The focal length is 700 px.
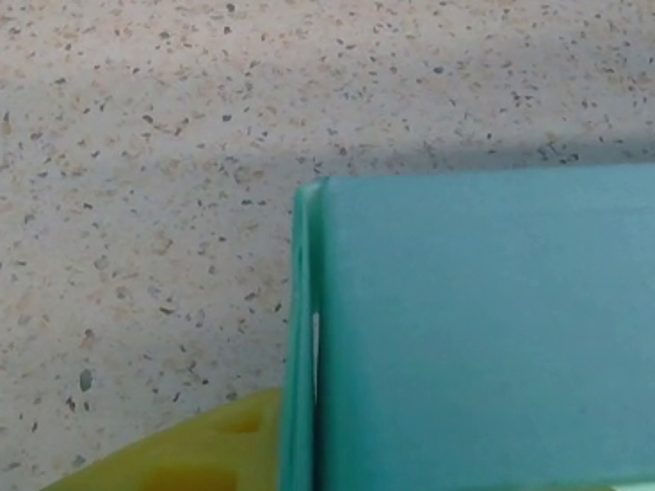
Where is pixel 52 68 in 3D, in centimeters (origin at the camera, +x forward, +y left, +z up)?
(23.3, 9.5, 6.1)

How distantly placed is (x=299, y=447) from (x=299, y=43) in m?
0.190

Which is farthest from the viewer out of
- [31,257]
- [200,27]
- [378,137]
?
[200,27]

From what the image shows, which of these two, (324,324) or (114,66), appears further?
(114,66)

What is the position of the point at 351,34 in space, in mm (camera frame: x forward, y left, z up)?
(242, -9, 76)

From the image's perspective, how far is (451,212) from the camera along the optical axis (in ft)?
0.226

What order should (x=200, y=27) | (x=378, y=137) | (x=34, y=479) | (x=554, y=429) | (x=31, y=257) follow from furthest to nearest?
(x=200, y=27)
(x=378, y=137)
(x=31, y=257)
(x=34, y=479)
(x=554, y=429)

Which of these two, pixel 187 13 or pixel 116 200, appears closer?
pixel 116 200

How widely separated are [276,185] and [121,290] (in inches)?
2.15

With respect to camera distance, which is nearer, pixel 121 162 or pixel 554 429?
pixel 554 429

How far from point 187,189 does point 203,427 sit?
0.137m

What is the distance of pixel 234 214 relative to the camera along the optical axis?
0.205 meters

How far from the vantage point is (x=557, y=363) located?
0.197ft

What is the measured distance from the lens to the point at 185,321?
18.9 centimetres

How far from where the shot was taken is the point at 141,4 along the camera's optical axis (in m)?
0.248

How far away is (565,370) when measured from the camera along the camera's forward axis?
6.0 cm

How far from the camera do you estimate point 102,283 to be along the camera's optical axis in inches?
7.64

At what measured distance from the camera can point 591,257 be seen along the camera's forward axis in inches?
2.60

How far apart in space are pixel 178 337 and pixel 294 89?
3.62 inches

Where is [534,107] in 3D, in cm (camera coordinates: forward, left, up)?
(22.7, -6.9, 4.6)

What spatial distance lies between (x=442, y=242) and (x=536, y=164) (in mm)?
161

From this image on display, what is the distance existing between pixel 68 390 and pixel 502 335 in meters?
0.146

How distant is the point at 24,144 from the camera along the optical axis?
0.216 metres
